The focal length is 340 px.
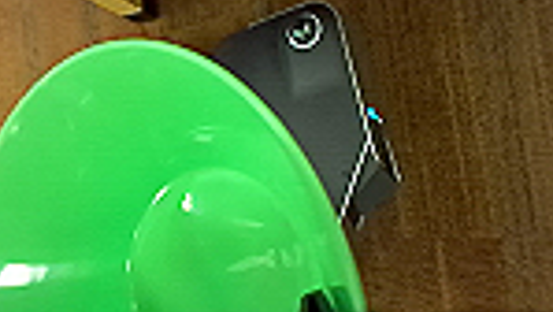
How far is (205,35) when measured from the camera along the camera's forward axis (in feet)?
3.058

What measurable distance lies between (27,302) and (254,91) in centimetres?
42.9

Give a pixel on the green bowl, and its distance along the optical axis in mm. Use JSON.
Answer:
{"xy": [154, 198], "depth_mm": 192}

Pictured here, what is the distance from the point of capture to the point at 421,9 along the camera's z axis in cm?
71.2

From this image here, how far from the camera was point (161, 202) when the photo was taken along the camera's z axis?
0.628 ft

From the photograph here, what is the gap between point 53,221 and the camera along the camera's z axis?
18.1 centimetres

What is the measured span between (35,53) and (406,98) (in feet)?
4.262

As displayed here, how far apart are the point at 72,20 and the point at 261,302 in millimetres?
1314

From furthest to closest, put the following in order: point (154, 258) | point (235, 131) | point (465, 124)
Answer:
point (465, 124)
point (154, 258)
point (235, 131)

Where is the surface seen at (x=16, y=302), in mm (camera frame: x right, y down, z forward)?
(-134, 76, 172)

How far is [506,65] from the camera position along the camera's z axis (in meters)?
0.657

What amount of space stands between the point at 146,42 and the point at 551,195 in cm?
76.2

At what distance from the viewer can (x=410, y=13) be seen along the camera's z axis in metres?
0.720

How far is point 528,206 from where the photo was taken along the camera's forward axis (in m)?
0.646

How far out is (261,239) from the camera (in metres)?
0.172

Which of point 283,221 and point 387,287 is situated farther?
point 387,287

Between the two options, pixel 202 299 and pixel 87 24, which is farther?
pixel 87 24

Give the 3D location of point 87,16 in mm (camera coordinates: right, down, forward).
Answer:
(-629, -464, 1121)
